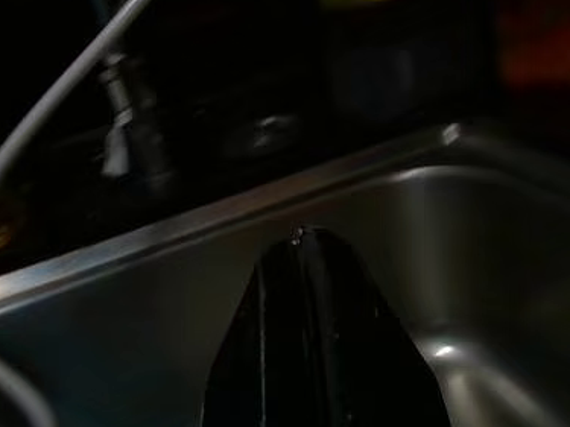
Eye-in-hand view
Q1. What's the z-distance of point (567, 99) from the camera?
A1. roughly 19.5 in

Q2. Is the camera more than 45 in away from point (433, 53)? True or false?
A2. false

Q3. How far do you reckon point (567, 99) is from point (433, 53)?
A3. roughly 4.6 in

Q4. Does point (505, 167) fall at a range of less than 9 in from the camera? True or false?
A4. false

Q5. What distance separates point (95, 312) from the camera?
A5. roughly 19.1 in

